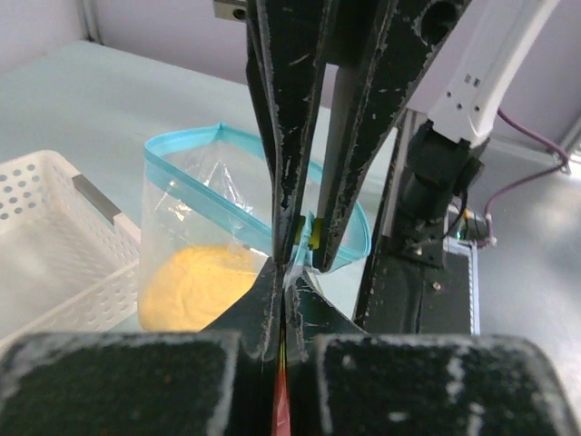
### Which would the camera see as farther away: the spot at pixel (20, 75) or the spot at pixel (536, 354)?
the spot at pixel (20, 75)

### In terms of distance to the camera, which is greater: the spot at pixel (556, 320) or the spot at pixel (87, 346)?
the spot at pixel (556, 320)

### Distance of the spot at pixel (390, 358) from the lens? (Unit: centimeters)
about 3.3 cm

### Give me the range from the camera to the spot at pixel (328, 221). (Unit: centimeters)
about 12.1 cm

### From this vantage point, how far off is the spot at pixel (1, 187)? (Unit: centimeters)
about 42.2 cm

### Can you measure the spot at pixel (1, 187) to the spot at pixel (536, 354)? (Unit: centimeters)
about 51.7 cm

